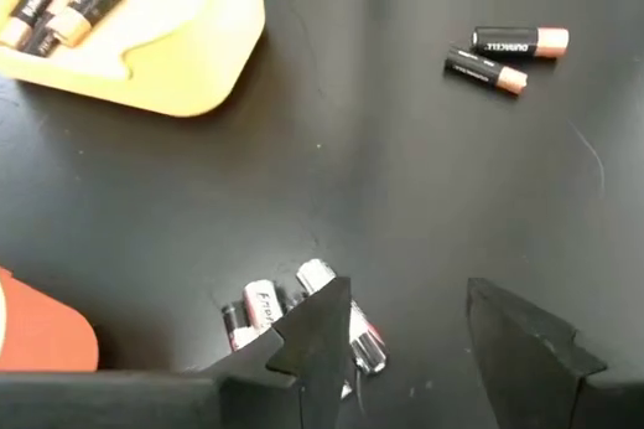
Input: Someone facing the camera is told to glance toward the yellow tray at (160, 60). With 12 o'clock straight ahead, should they glance nearer 9 o'clock or 3 o'clock?
Output: 3 o'clock
Input: To shove the black-and-copper battery at (498, 41) toward the middle of the image, which side of it do you press on, left or right?
Output: Right
Input: In the picture, is moving to the black-and-copper battery at (498, 41) from the centre a move away from or towards the right edge?
Output: Towards
